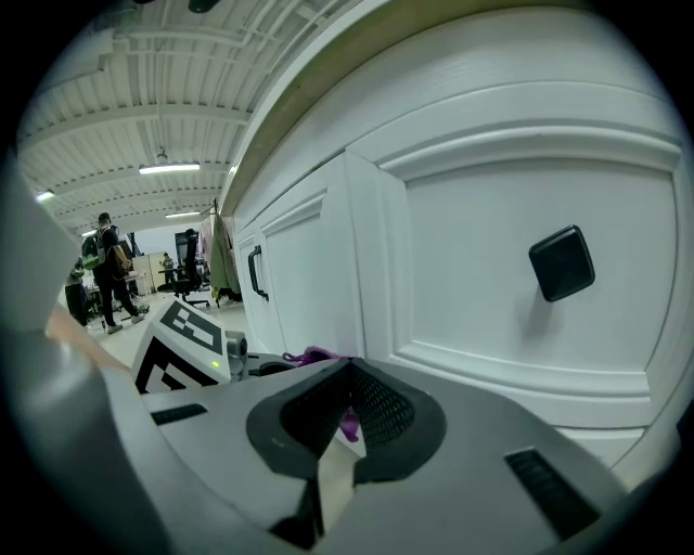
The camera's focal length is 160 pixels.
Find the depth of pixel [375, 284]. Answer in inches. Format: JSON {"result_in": 5.3}
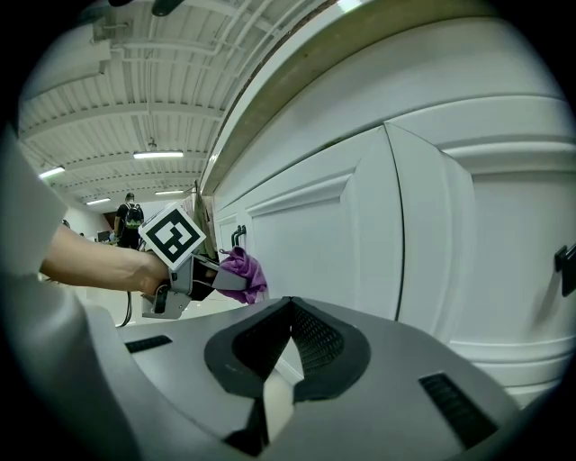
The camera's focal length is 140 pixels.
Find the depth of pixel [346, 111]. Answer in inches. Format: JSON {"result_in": 3.7}
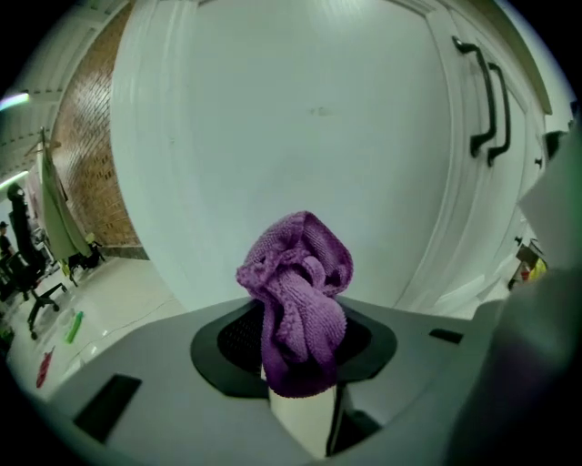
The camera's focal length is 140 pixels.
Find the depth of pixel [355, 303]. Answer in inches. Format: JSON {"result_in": 3.1}
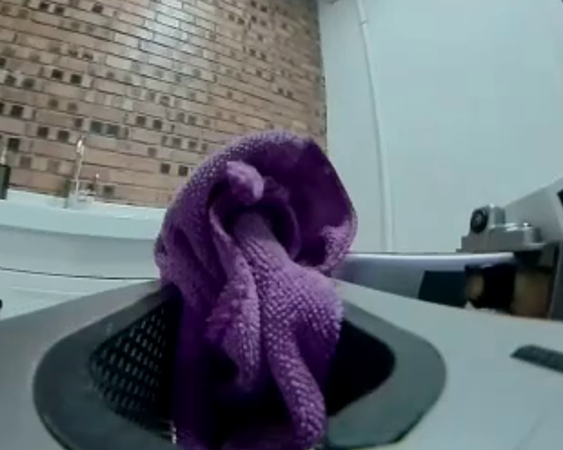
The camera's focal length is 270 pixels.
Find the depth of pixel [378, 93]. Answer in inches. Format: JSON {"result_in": 55.8}
